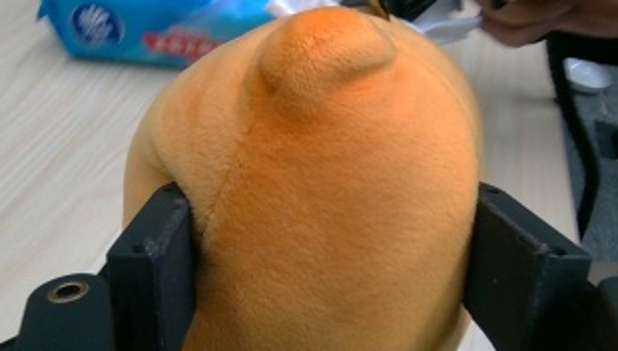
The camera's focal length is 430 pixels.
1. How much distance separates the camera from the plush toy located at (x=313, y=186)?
0.074 meters.
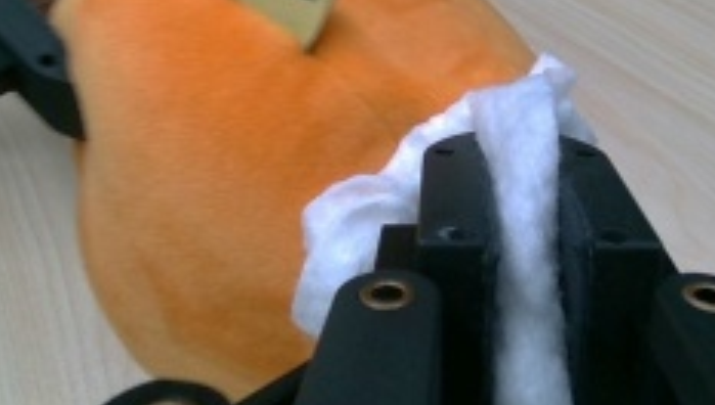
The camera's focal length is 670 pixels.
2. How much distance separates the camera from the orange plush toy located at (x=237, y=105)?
0.134 meters.
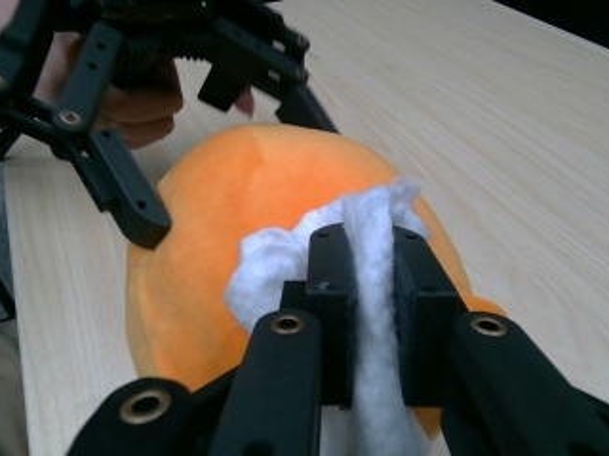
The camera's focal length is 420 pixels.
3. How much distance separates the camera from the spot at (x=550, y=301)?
0.220 meters.
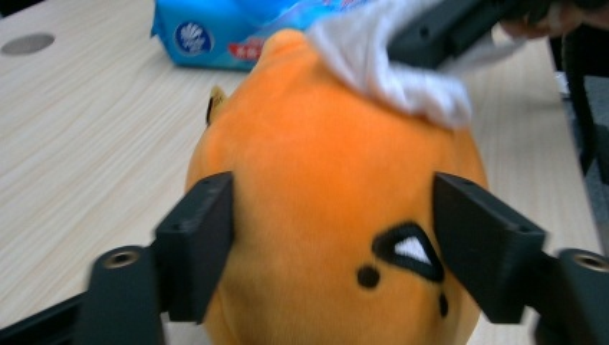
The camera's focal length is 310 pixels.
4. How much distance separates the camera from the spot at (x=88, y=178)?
0.209 meters.
